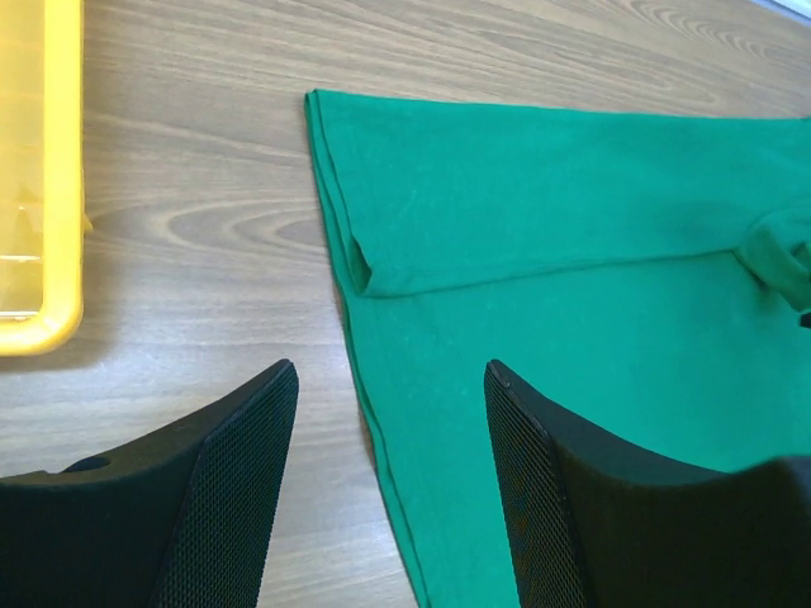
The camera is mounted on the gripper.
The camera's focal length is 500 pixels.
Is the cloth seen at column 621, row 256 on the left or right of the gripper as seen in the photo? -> Relative to my fingers, the cloth seen at column 621, row 256 is on my right.
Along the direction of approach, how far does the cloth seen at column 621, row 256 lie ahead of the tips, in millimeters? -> The forward offset of the cloth seen at column 621, row 256 from the gripper's fingertips along the approach axis is 203 mm.
